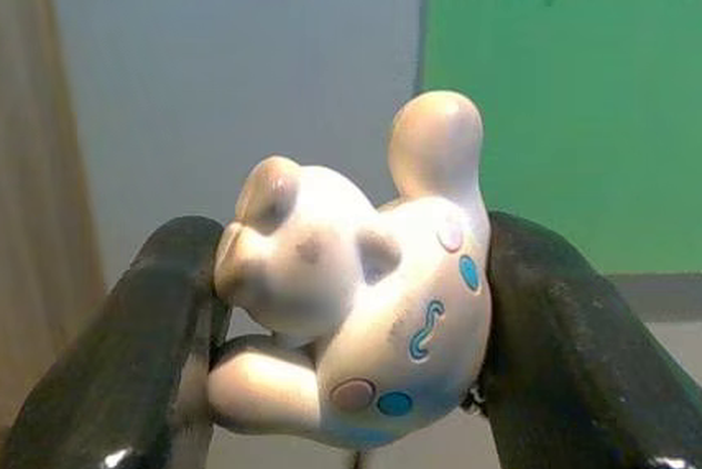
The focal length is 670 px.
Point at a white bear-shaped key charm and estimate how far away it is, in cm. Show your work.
Pixel: (364, 288)
Endpoints: (216, 260), (485, 275)
Size in pixels = √((485 − 216)² + (275 − 260)²) = 269 px
Real size ≈ 3.3 cm
Distance from the camera = focal length × real size / size in pixels = 670 × 3.3 / 269 = 8.2 cm
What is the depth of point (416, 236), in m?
0.08
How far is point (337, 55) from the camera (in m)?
0.51
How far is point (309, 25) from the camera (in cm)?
49.9
